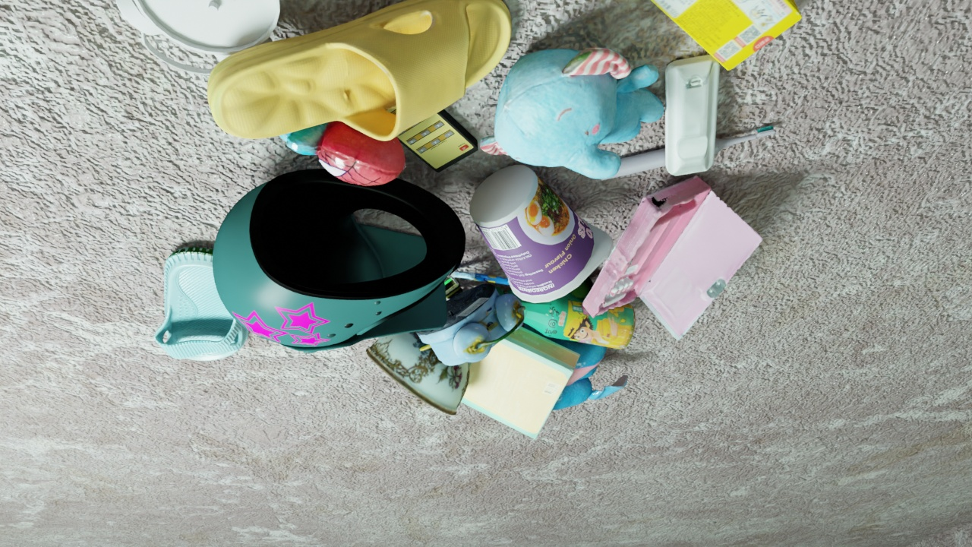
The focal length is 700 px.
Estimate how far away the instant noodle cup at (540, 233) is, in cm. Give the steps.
Opposite edges: (475, 189), (582, 282)
Actual size ≈ 15.9 cm
Size in pixels = √((582 - 475)² + (282 - 189)²) = 142 px
Distance from the camera = focal length × actual size / size in pixels = 700 × 15.9 / 142 = 78.4 cm
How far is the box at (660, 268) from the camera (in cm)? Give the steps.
Opposite edges: (701, 178), (592, 315)
Actual size ≈ 21.5 cm
Size in pixels = √((701 - 592)² + (315 - 178)²) = 175 px
Distance from the camera = focal length × actual size / size in pixels = 700 × 21.5 / 175 = 86.0 cm
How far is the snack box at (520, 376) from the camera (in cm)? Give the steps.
Opposite edges: (538, 334), (495, 420)
Actual size ≈ 14.3 cm
Size in pixels = √((538 - 495)² + (420 - 334)²) = 96 px
Distance from the camera = focal length × actual size / size in pixels = 700 × 14.3 / 96 = 104.3 cm
